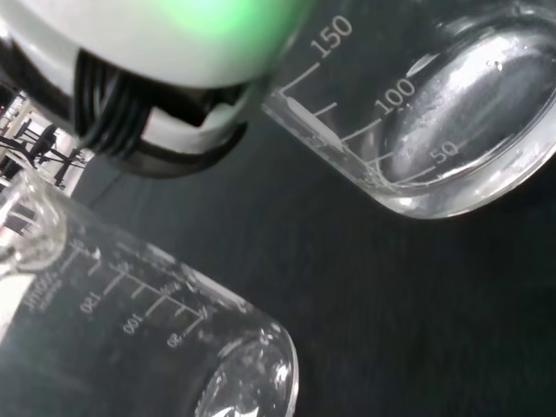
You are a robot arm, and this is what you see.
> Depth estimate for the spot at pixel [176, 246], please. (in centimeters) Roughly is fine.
31 cm or so.
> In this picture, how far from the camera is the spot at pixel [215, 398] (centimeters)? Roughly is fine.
It's roughly 19 cm from the lens.
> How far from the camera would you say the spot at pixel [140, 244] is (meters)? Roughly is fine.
About 0.16 m from the camera.
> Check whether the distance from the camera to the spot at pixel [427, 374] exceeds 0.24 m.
No.
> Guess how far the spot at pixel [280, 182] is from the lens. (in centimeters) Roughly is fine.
Close to 25 cm.
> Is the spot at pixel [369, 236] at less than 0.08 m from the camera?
No.
